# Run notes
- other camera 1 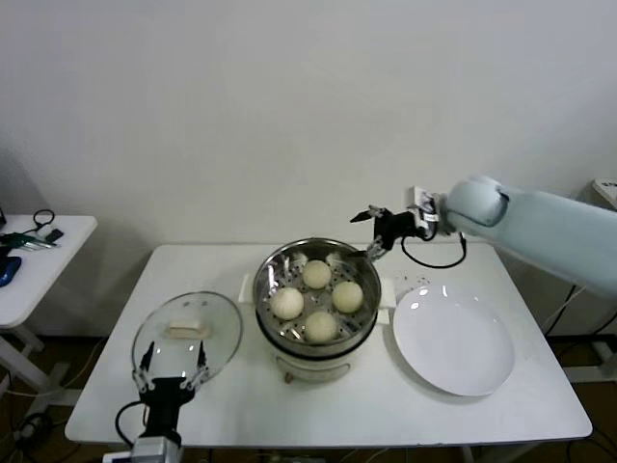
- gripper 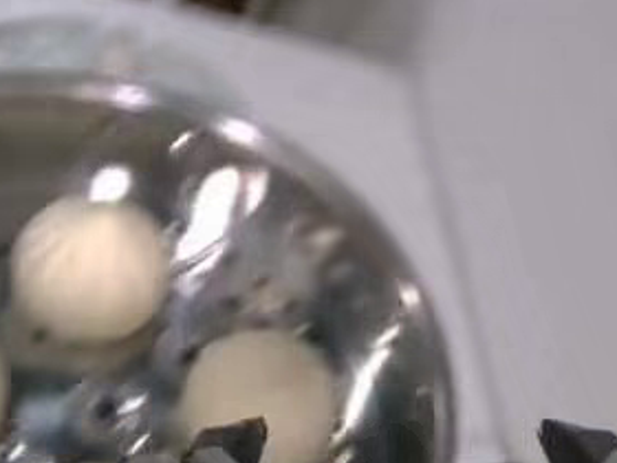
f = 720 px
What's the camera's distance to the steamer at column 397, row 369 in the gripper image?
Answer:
35.1 centimetres.
